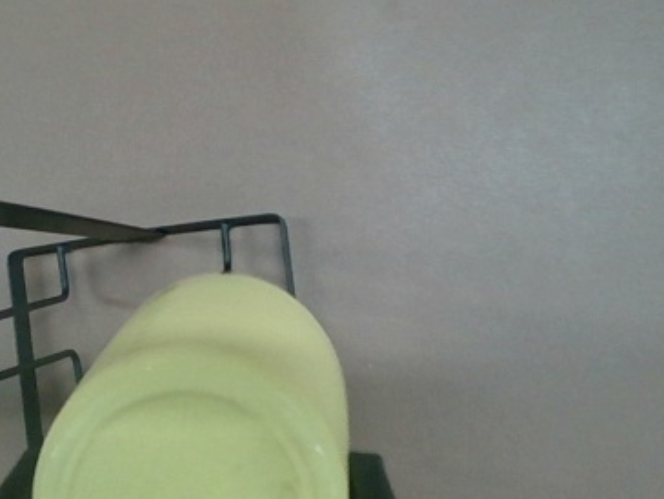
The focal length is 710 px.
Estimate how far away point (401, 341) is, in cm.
31.1
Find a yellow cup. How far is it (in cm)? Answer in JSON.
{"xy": [190, 490], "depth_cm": 12.7}
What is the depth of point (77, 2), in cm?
34.4
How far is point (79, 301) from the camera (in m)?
0.335
